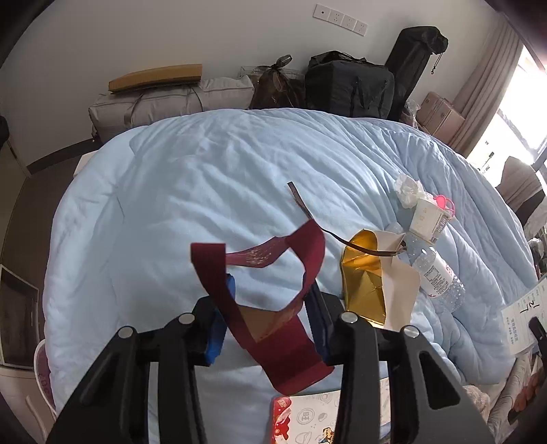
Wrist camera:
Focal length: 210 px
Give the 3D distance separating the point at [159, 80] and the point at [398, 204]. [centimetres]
roughly 84.1 cm

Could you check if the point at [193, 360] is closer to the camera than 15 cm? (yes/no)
yes

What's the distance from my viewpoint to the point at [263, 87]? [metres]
roughly 0.833 m

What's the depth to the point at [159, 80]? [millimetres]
roughly 552 mm

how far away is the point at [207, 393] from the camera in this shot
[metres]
roughly 0.133 m

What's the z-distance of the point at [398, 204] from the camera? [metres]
roughly 0.310 m

